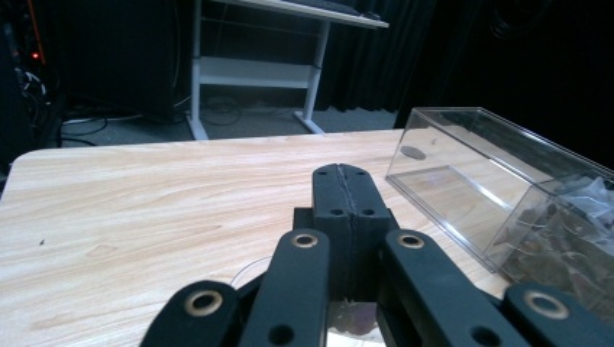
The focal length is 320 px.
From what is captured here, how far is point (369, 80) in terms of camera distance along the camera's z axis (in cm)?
242.6

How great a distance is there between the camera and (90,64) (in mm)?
1502

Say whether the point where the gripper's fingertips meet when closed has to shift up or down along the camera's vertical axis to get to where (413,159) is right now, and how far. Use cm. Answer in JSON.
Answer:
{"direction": "up", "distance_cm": 2.6}

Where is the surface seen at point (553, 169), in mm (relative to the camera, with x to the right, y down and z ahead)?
(323, -5, 409)

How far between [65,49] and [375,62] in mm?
1896

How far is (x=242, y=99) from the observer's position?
7.338 ft

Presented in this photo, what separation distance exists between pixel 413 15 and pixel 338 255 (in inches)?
101.95

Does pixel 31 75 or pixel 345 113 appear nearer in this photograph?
pixel 31 75

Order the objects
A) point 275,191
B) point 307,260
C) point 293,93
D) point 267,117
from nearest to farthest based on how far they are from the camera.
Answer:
point 307,260, point 275,191, point 267,117, point 293,93

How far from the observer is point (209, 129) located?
1801 mm

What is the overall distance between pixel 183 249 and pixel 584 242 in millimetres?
357

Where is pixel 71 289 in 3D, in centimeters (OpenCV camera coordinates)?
(-17.5, 8.6, 23.2)

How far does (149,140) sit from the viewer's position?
1.554m

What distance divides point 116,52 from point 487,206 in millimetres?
1641

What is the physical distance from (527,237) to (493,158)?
0.086 m

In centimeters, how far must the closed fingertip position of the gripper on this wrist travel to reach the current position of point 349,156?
39.2

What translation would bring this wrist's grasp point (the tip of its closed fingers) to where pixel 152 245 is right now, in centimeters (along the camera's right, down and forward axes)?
(-14.8, 5.7, 16.8)

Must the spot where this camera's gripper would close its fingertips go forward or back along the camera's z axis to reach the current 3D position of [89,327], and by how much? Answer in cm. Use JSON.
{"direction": "forward", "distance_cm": 9.9}

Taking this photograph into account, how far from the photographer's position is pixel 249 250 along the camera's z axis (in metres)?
0.299

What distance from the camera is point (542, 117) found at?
1085mm

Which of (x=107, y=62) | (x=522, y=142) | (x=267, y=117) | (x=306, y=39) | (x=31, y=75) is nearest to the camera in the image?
(x=522, y=142)

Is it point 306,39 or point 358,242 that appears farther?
point 306,39

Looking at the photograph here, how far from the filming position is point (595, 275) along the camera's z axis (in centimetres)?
27.0

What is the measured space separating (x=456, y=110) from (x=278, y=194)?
0.283m

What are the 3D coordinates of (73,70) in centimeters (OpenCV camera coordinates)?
(-116.1, -51.6, 154.6)

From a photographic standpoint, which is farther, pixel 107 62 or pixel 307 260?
pixel 107 62

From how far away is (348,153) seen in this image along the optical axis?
50.9cm
